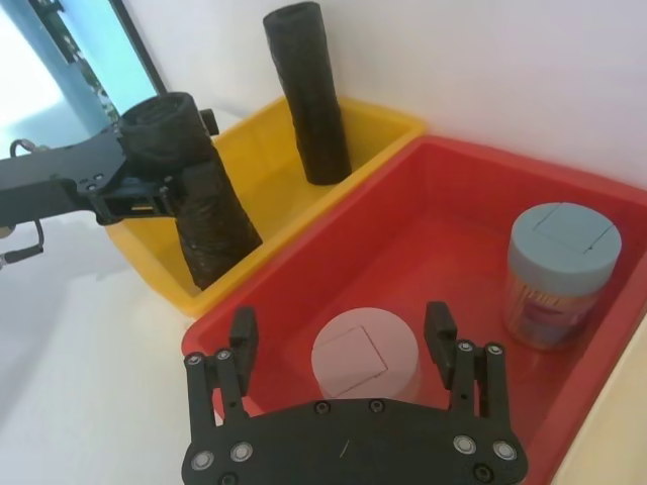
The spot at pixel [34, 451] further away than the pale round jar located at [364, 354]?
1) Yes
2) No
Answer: 1
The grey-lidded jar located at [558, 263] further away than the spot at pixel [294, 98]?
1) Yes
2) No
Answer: 2
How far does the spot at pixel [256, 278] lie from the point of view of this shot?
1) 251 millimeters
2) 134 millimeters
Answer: 1
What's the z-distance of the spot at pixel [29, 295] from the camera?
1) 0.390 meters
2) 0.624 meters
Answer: 1
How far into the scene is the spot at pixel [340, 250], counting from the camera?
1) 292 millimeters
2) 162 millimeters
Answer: 1
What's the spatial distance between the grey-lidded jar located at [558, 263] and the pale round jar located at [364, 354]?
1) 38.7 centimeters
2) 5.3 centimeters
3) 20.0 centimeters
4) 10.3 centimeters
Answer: 4
